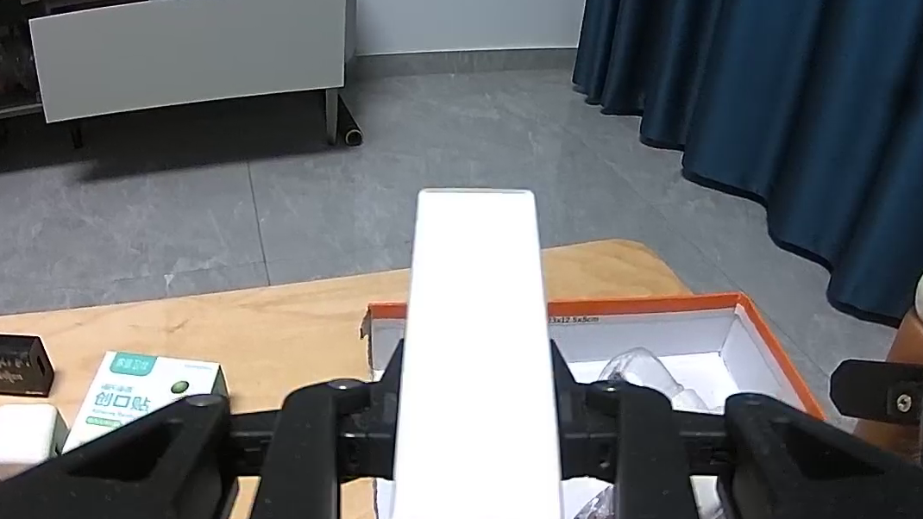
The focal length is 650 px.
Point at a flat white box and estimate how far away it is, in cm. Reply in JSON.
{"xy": [477, 336], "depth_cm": 10.8}
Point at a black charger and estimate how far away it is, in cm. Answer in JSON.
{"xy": [5, 364], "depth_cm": 28.9}
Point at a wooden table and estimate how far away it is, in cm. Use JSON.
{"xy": [273, 319], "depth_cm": 39.1}
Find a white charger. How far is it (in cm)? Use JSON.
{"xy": [22, 431], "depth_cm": 25.3}
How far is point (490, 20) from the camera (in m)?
1.787
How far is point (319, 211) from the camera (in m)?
1.197
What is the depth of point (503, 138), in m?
1.529
